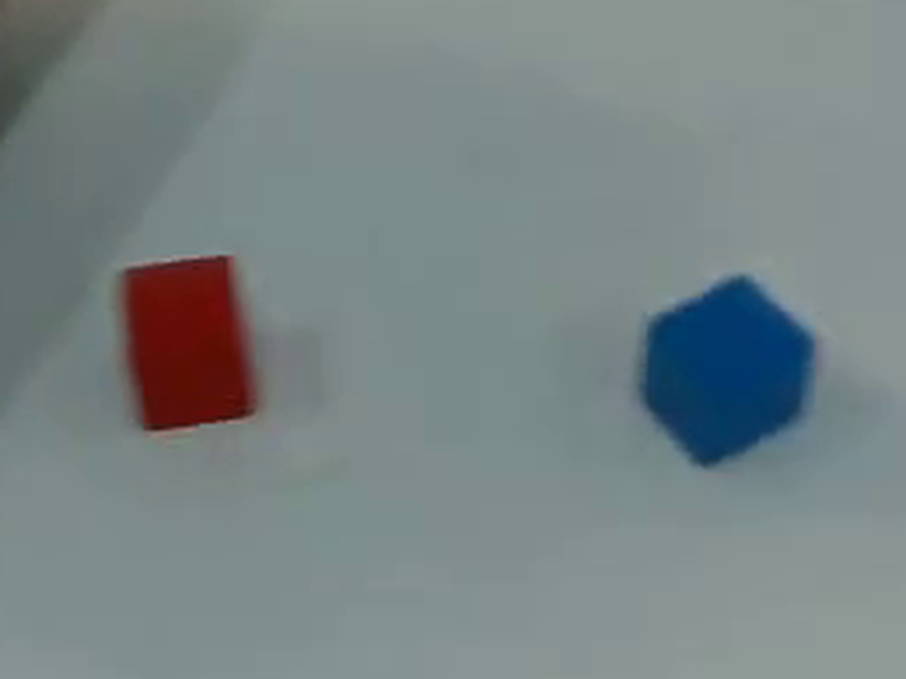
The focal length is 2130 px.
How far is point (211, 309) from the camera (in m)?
0.510
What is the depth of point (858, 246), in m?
0.550
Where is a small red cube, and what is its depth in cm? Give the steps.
Position in the image: (183, 341)
Edges: (176, 259), (197, 426)
Size in pixels = sqrt((197 - 176)^2 + (426 - 259)^2) = 168 px
True size: about 4.1 cm
Depth = focal length * true size / size in pixels = 2130 * 4.1 / 168 = 52.0 cm
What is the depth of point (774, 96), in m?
0.590
